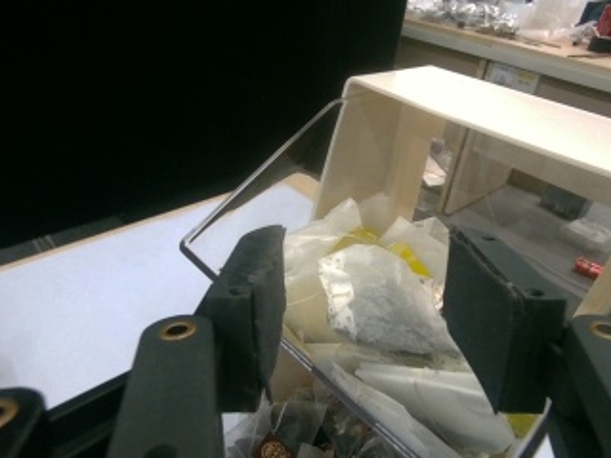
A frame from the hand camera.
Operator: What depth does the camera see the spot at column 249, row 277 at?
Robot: Roughly 0.079 meters.
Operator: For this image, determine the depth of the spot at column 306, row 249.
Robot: It's 0.159 meters away.
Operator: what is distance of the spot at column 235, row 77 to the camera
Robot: The spot at column 235, row 77 sits about 1.039 meters away.
